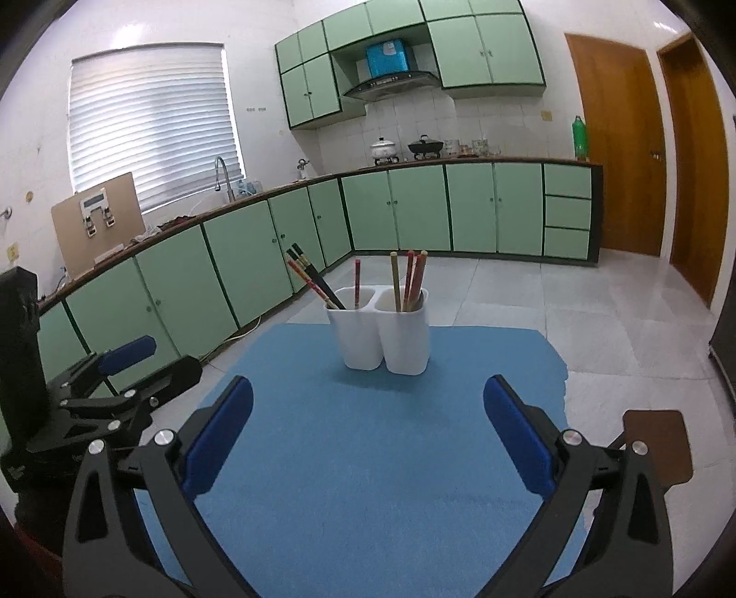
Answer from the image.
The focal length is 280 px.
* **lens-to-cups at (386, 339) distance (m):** 0.41
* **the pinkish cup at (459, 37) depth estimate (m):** Can't see any pinkish cup.
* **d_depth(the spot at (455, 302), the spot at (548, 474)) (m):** 1.52
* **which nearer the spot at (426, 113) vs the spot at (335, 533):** spot at (335, 533)
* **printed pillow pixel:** Not in view.
